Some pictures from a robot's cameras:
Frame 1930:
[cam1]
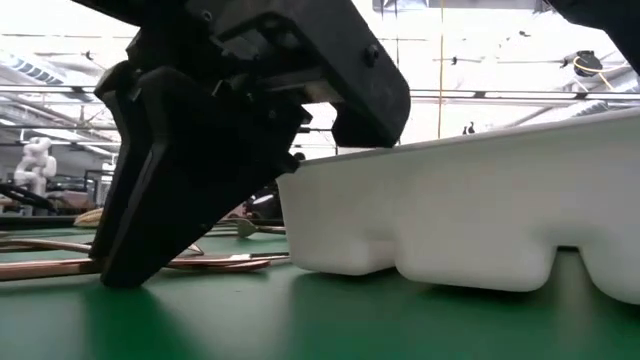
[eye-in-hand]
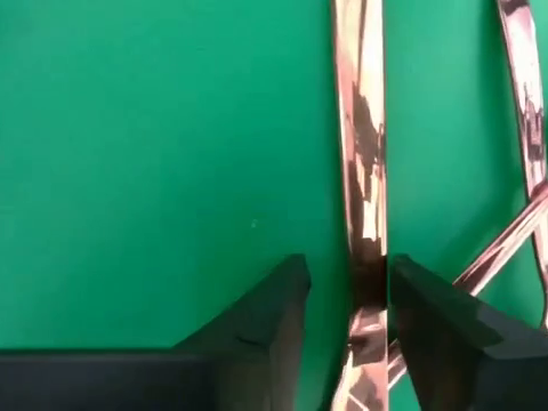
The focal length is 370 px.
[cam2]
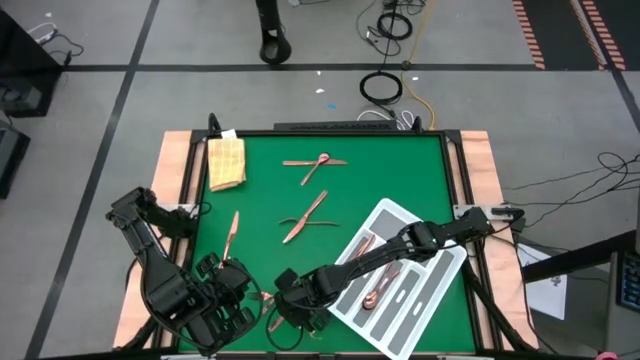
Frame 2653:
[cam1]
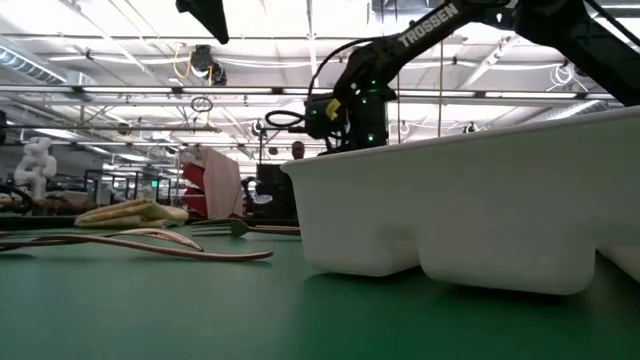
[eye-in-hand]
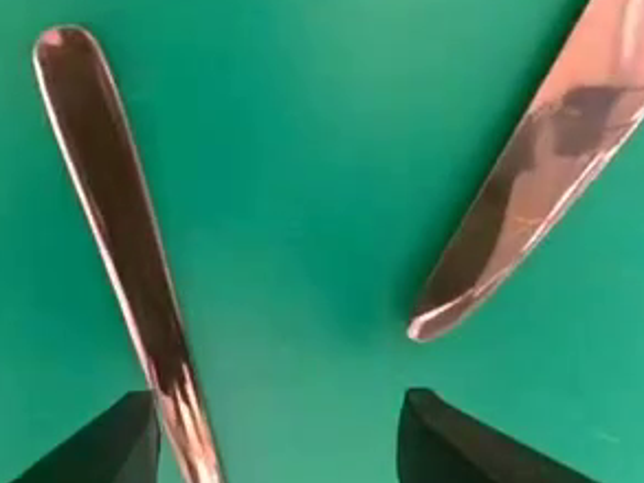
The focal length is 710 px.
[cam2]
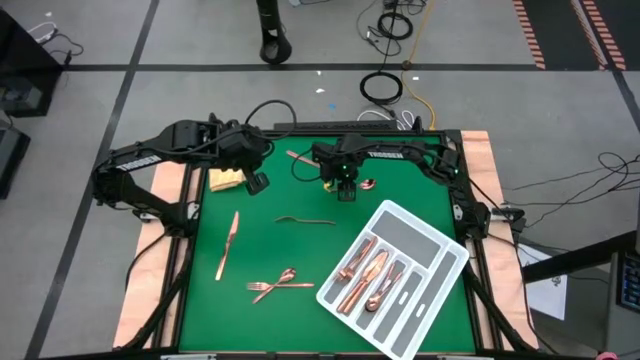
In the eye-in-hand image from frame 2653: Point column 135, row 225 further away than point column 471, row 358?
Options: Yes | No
No
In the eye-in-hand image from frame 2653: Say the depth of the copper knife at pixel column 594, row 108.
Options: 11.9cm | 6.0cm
11.9cm
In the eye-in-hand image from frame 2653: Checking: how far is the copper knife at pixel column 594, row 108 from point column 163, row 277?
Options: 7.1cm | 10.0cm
7.1cm
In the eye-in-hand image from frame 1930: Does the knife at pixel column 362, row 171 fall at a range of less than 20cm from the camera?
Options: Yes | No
Yes
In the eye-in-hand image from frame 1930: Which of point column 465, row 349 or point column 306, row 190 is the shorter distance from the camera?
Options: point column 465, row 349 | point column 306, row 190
point column 465, row 349
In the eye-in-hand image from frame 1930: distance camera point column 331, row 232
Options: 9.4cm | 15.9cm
9.4cm
